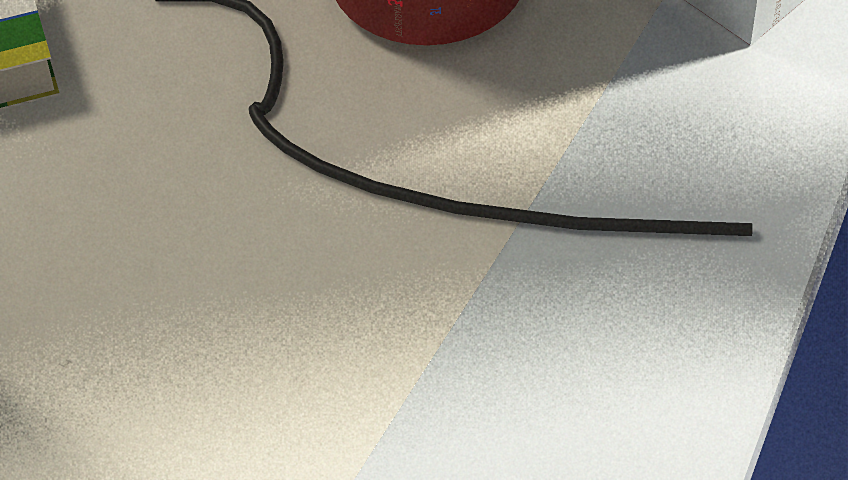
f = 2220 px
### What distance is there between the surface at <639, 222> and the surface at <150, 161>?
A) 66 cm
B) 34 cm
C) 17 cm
C

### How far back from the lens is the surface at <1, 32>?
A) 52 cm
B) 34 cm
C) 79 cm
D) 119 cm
C

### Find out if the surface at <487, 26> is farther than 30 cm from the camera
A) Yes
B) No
A

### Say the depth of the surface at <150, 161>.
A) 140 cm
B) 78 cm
B

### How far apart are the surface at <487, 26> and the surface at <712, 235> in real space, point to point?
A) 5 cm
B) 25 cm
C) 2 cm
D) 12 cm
D

